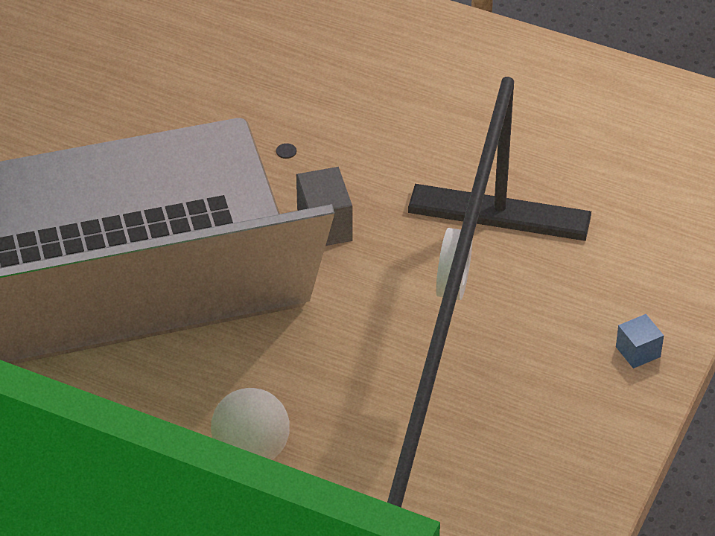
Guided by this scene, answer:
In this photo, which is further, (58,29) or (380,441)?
(58,29)

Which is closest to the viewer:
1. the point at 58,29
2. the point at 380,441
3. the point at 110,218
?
the point at 380,441

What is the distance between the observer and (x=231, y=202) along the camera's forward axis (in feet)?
6.71

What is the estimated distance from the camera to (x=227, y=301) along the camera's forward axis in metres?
1.91

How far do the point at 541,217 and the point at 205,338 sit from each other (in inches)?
12.64

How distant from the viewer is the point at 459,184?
6.815 feet

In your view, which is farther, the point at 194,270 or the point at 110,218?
the point at 110,218

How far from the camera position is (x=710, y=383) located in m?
2.90

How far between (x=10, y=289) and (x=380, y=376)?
1.109ft

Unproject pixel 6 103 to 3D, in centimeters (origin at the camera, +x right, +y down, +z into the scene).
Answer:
(-32.9, -15.4, 215.2)

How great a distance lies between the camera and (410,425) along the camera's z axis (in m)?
1.67

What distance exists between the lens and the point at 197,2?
7.389 feet

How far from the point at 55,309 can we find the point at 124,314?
74 millimetres

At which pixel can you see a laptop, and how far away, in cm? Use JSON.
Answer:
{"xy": [153, 270], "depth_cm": 179.2}

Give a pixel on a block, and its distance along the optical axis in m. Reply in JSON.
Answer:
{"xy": [325, 193], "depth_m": 2.004}

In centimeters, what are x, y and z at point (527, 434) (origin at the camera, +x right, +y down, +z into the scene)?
(13.9, 13.6, 187.8)

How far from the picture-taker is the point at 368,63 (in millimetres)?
2190

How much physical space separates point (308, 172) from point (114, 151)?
7.55 inches

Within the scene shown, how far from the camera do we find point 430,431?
188.0 centimetres
